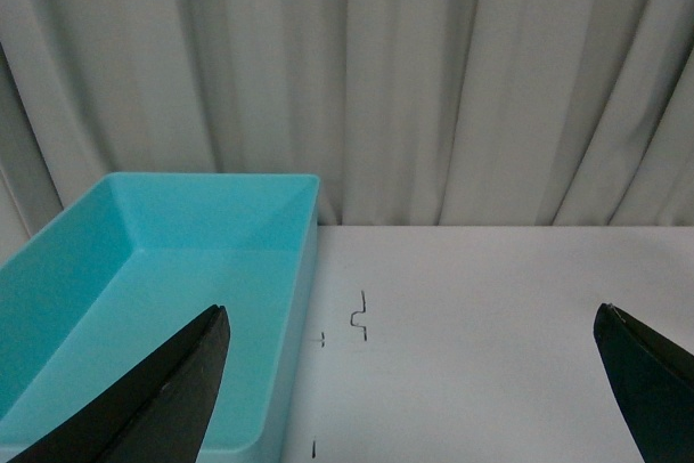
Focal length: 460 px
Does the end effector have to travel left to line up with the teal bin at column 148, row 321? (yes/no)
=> Yes.
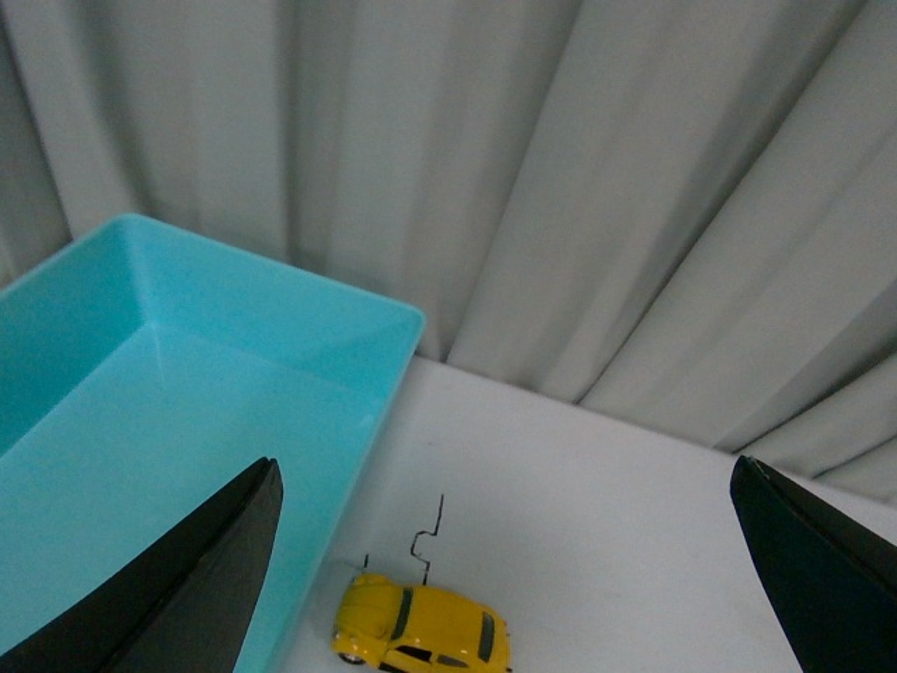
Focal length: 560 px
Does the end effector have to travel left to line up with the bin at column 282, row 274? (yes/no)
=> Yes.
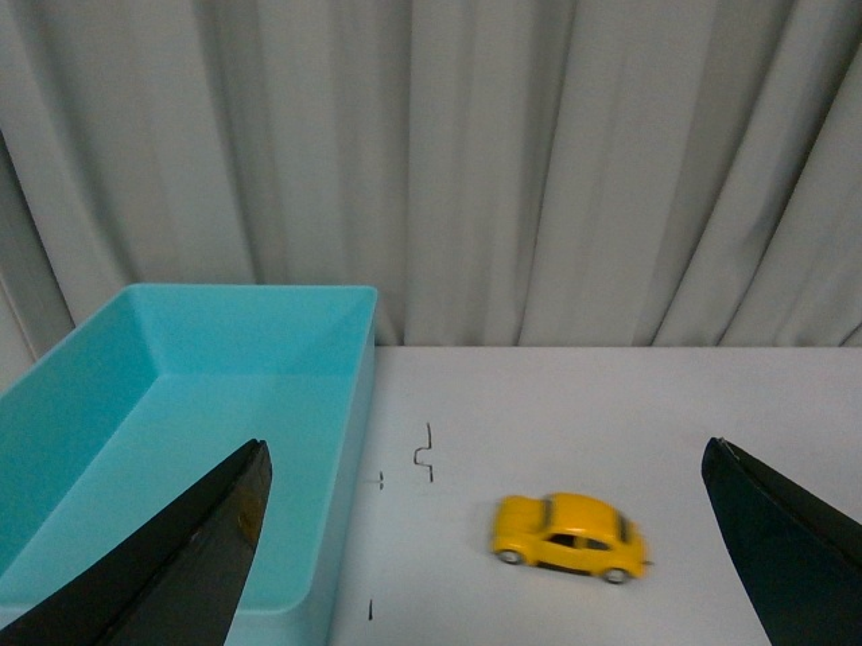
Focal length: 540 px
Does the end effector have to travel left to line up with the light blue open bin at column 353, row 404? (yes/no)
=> Yes.
